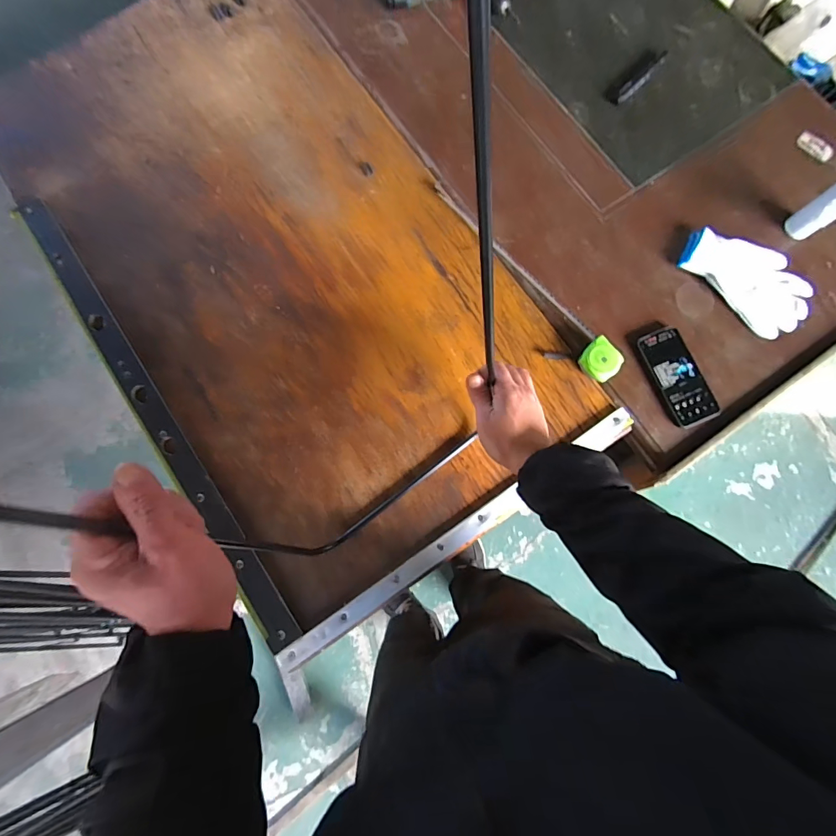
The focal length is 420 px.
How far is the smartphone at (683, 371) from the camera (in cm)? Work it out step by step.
Edge pixels: (652, 331), (700, 424)
Real size across the view ≈ 16.9 cm
Apparent size = √((700 − 652)² + (424 − 331)²) = 105 px
Depth = focal length × real size ÷ apparent size = 420 × 16.9 ÷ 105 = 67.6 cm
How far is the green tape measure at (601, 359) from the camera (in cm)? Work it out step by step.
Edge pixels: (586, 346), (615, 375)
Real size across the view ≈ 6.6 cm
Apparent size = √((615 − 586)² + (375 − 346)²) = 41 px
Depth = focal length × real size ÷ apparent size = 420 × 6.6 ÷ 41 = 67.6 cm
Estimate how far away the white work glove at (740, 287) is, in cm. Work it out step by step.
Edge pixels: (693, 231), (800, 325)
Real size across the view ≈ 24.0 cm
Apparent size = √((800 − 693)² + (325 − 231)²) = 142 px
Depth = focal length × real size ÷ apparent size = 420 × 24.0 ÷ 142 = 71.0 cm
